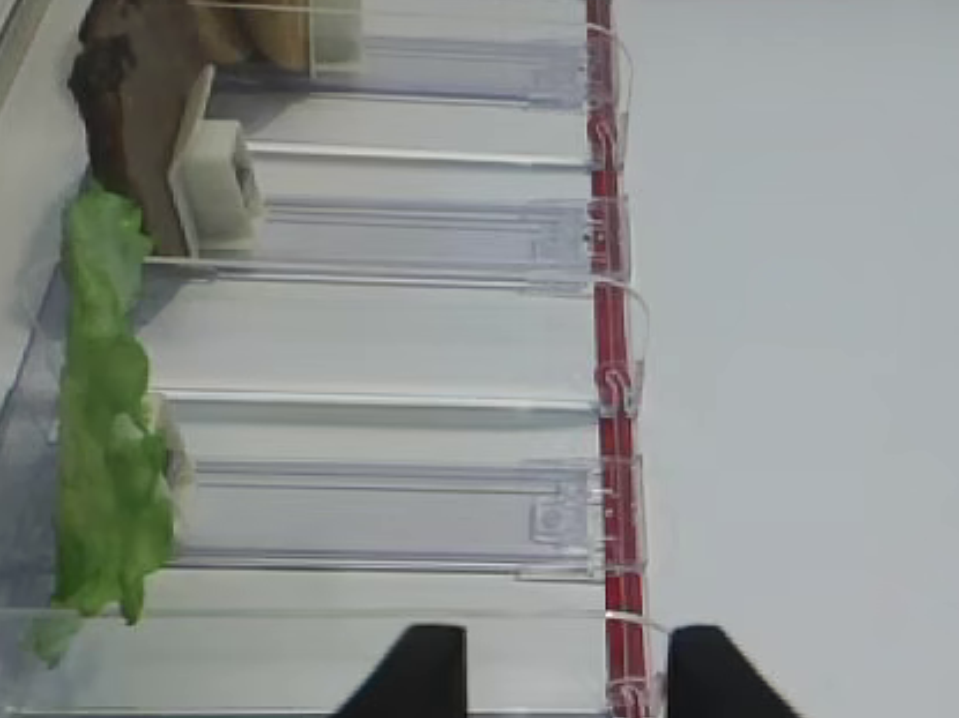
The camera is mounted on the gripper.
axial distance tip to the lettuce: 11.9 cm
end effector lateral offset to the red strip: right by 1.5 cm
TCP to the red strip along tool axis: 23.9 cm
